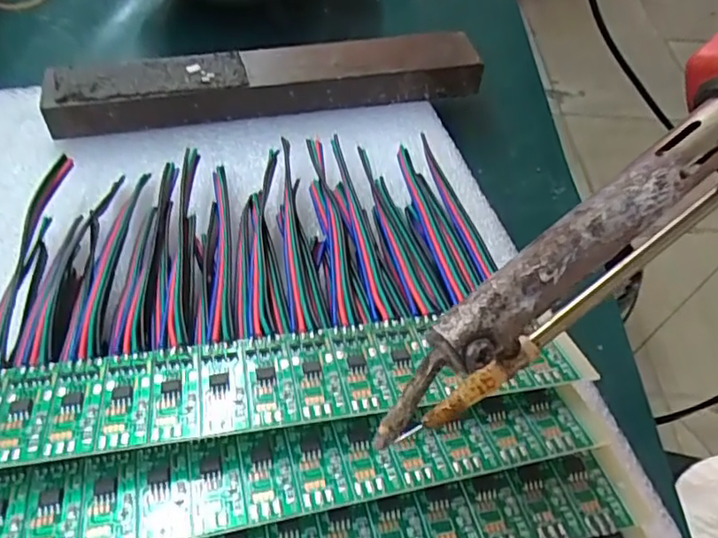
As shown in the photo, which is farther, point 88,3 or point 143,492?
point 88,3

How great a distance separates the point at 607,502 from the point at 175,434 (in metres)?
0.105

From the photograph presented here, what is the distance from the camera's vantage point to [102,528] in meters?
0.130

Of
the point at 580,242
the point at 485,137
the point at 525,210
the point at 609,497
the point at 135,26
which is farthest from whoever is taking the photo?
the point at 135,26

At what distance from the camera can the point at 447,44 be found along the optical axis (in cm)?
27.5

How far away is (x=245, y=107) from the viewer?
25.9 centimetres

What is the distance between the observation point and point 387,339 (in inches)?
6.68

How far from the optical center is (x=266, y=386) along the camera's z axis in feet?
0.505

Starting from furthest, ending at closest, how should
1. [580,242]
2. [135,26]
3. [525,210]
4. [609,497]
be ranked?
[135,26] → [525,210] → [609,497] → [580,242]

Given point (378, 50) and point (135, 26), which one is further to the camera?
point (135, 26)

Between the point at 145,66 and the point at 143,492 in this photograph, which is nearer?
the point at 143,492

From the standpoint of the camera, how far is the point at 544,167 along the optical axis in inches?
10.65

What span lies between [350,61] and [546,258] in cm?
16.8

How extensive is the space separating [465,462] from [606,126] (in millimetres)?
1570

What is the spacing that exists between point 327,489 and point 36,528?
0.065 meters

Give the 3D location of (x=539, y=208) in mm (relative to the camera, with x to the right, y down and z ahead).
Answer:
(75, -25, 256)

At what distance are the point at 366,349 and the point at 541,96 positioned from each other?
0.190 m

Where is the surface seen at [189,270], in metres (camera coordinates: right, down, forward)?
(-0.056, 0.000, 0.196)

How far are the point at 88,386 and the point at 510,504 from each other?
0.109 metres

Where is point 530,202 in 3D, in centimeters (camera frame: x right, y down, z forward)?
(7.2, -2.8, 25.8)

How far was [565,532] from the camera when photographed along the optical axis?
0.144m

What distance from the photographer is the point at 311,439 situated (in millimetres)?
150

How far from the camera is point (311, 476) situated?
0.143 m
